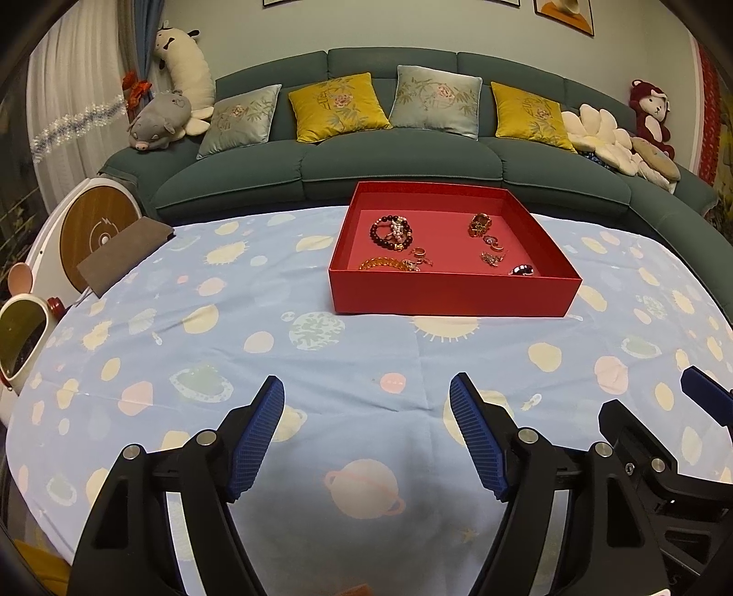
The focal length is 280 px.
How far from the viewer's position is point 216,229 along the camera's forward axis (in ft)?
1.429

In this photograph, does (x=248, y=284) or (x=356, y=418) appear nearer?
(x=356, y=418)

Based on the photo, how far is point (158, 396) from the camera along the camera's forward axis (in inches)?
7.76

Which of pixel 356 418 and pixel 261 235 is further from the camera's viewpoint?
pixel 261 235

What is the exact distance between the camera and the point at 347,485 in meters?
0.154

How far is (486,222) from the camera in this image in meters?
0.372

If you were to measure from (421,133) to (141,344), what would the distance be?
45.74 inches

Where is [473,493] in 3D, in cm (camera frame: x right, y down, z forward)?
(6.6, 11.6, 14.2)

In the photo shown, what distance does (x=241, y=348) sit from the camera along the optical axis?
241mm

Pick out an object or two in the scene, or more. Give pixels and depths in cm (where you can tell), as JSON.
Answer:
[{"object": "amber bracelet", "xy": [389, 262]}, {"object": "brown pouch", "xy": [124, 252]}, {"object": "green sofa", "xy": [412, 156], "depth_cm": 84.5}, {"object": "dark bead bracelet", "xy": [390, 232]}, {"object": "red tray", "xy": [454, 294], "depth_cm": 23.8}]

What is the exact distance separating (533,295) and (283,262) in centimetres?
28.3

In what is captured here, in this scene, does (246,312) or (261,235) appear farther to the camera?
(261,235)

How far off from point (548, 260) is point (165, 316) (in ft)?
1.494

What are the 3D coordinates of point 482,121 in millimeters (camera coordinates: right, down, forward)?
(550, -902, 1074)

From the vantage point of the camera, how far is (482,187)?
0.386 m

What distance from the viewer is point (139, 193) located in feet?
2.876

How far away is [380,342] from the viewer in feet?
0.784

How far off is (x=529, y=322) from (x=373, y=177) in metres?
0.774
